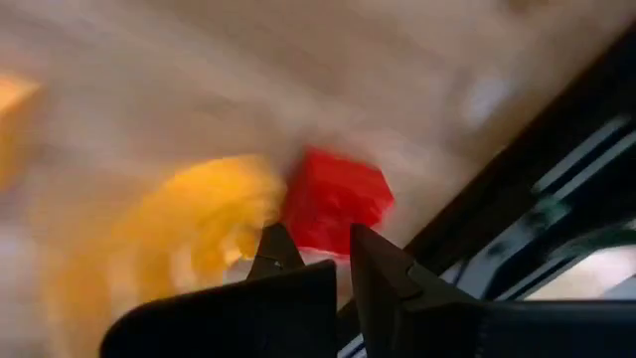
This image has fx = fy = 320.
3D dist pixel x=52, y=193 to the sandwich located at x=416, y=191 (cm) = not in view
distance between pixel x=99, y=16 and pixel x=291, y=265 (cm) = 7.8
